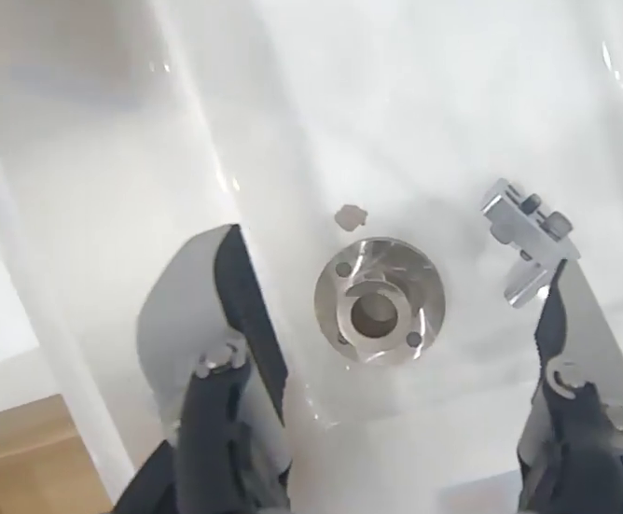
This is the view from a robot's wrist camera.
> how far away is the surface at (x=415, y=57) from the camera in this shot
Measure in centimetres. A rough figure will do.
about 18 cm
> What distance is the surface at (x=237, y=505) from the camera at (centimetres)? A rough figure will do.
about 7 cm
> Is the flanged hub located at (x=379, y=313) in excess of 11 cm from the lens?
yes
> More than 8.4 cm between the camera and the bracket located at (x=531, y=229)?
yes
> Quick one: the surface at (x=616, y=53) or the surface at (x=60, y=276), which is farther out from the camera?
the surface at (x=616, y=53)
